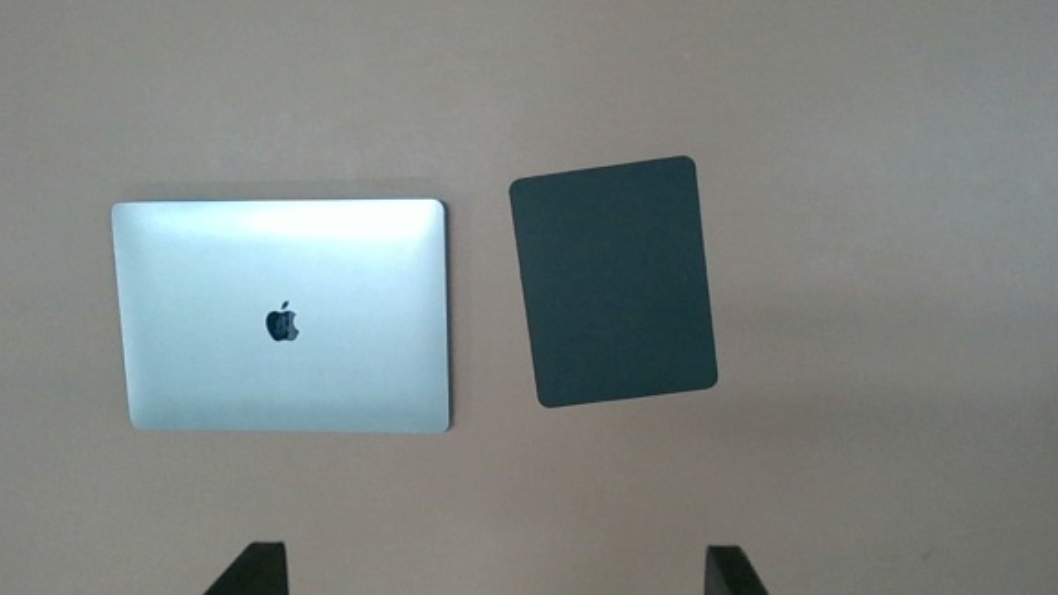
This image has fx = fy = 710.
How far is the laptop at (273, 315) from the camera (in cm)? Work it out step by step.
Real span ≈ 30.3 cm
Edge pixels: (121, 315), (445, 315)
Apparent span = 445 - 121 = 324 px
Depth = focal length · real span / apparent span = 710 · 30.3 / 324 = 66.4 cm
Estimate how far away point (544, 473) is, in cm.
66.1
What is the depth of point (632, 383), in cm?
64.6
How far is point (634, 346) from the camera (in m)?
0.641
